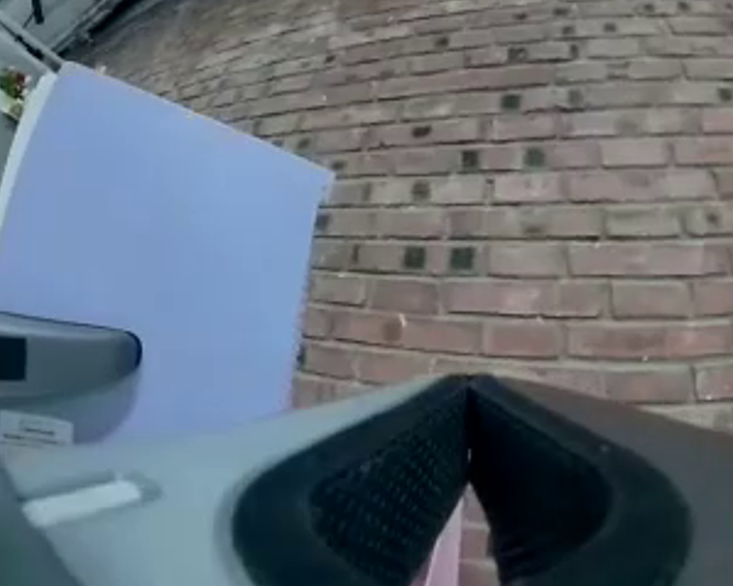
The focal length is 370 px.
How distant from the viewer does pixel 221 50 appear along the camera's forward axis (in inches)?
40.28

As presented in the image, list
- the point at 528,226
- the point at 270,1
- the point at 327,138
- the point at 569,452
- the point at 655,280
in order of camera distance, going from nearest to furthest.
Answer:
1. the point at 569,452
2. the point at 655,280
3. the point at 528,226
4. the point at 327,138
5. the point at 270,1

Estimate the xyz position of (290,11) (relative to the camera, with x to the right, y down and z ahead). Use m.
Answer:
(-0.274, -0.806, 0.917)

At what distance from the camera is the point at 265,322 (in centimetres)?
22.4

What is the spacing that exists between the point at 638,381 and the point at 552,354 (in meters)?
0.12

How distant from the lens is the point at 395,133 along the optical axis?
25.73 inches

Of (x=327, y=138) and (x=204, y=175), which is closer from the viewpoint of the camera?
(x=204, y=175)

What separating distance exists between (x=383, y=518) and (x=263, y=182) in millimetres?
191

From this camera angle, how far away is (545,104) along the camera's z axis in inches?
20.60

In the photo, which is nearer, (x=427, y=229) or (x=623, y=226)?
(x=623, y=226)

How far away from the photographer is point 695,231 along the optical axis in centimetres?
39.0

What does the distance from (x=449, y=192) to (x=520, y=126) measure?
17.1 cm

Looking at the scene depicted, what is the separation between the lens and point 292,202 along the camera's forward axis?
229 millimetres

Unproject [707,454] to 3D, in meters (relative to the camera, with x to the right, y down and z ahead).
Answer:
(0.064, 0.038, 0.055)

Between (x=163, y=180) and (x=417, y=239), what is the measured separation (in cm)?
44.4

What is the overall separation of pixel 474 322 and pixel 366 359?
0.18 metres

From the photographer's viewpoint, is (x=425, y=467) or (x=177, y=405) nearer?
(x=425, y=467)

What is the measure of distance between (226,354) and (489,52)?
2.278 feet

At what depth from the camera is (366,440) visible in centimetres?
8.3

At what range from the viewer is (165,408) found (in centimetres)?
20.7

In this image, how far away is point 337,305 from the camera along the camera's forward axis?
0.65 meters

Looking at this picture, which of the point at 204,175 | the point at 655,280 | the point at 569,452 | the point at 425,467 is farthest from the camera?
the point at 655,280

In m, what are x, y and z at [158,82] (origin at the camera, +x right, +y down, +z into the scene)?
(-0.792, -0.695, 1.171)
